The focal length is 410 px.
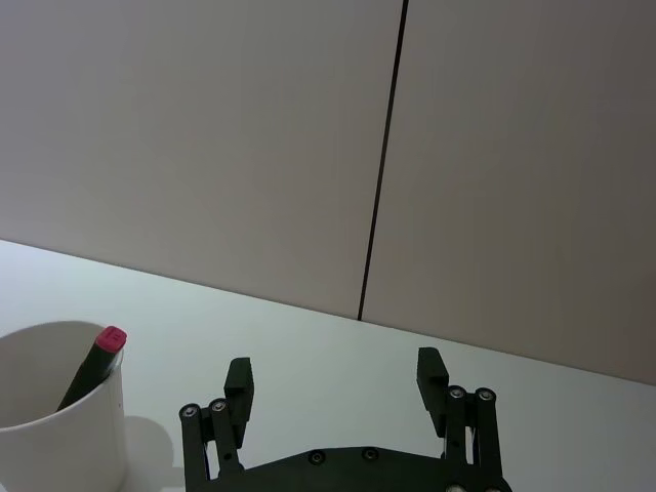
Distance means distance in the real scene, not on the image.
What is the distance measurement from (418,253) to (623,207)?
0.581 ft

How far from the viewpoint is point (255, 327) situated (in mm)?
441

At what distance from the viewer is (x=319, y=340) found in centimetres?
43.1

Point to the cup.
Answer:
(53, 414)

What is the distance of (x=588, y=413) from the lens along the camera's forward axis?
373 mm

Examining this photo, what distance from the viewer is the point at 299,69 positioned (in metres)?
0.358

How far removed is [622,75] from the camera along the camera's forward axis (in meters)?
0.295

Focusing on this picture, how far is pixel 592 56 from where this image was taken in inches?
11.61

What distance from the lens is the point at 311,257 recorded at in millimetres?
445

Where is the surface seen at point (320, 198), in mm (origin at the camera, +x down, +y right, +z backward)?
(-49, -5, -409)

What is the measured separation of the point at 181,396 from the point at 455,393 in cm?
28.1

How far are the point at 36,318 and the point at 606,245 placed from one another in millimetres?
562

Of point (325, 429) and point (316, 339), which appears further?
point (316, 339)

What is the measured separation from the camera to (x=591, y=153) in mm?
324

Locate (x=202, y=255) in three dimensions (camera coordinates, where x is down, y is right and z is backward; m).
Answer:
(0.011, -0.146, -0.481)

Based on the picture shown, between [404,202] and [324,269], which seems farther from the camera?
[324,269]

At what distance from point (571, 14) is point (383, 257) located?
0.251m

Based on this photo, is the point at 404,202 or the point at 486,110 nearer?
the point at 486,110
